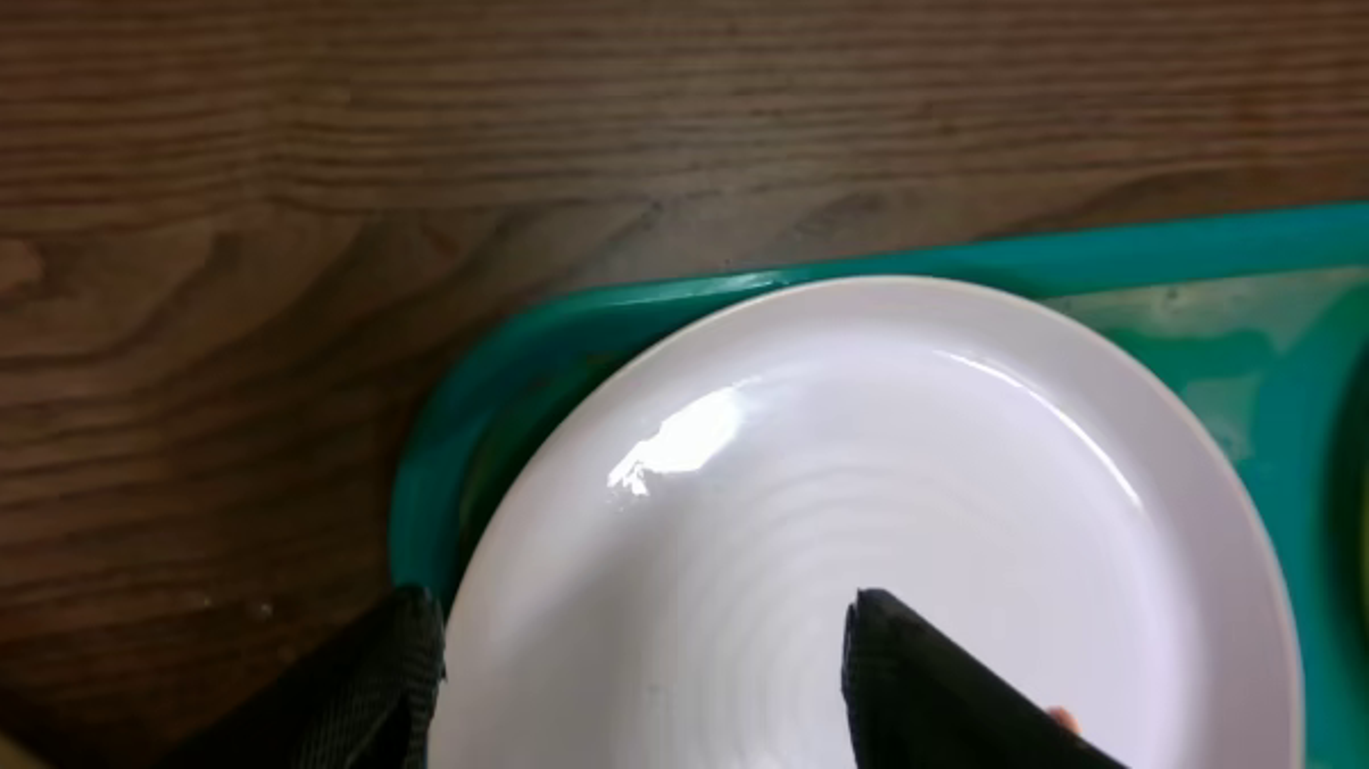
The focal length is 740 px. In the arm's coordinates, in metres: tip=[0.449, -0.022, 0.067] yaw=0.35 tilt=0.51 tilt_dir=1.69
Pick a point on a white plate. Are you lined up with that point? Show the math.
White plate: at (885, 431)
Spot straight below the gripper: (600, 530)
Error right in the picture ≈ 0.067 m
Error up in the picture ≈ 0.021 m
Picture right, in the arm's axes = (cos(yaw), sin(yaw)) = (cos(0.35), sin(0.35)) = (0.939, 0.343)
Picture up, in the arm's axes = (-sin(yaw), cos(yaw)) = (-0.343, 0.939)
Move = error right * picture right + error up * picture up = 0.067 * (0.939, 0.343) + 0.021 * (-0.343, 0.939) = (0.056, 0.043) m
Target = tip + move = (0.449, -0.022) + (0.056, 0.043) = (0.505, 0.021) m
Length of the move = sqrt(0.056^2 + 0.043^2) = 0.071 m
Lined up (within 0.02 m)? 0.071 >= 0.02, so no
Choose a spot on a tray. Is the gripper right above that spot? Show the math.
Tray: at (1224, 294)
Spot straight below the gripper: (600, 530)
Error right in the picture ≈ 0.160 m
Error up in the picture ≈ 0.056 m
Picture right, in the arm's axes = (cos(yaw), sin(yaw)) = (cos(0.35), sin(0.35)) = (0.939, 0.343)
Picture up, in the arm's axes = (-sin(yaw), cos(yaw)) = (-0.343, 0.939)
Move = error right * picture right + error up * picture up = 0.160 * (0.939, 0.343) + 0.056 * (-0.343, 0.939) = (0.131, 0.107) m
Target = tip + move = (0.449, -0.022) + (0.131, 0.107) = (0.580, 0.085) m
Length of the move = sqrt(0.131^2 + 0.107^2) = 0.169 m
Lined up (within 0.02 m)? 0.169 >= 0.02, so no
